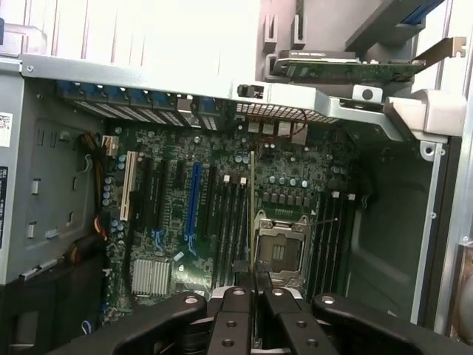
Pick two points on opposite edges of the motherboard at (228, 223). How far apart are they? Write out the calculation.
Physical size ≈ 29.5 cm
Opposite edges: (110, 221), (342, 225)
Apparent size = √((342 - 110)² + (225 - 221)²) = 232 px
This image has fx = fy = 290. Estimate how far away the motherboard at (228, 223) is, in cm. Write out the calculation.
Depth = focal length × physical size / apparent size = 290 × 29.5 / 232 = 36.9 cm
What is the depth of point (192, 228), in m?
0.367
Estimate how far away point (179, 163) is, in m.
0.365
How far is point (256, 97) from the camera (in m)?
0.221
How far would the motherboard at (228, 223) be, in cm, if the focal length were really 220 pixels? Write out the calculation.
Depth = focal length × physical size / apparent size = 220 × 29.5 / 232 = 28.0 cm
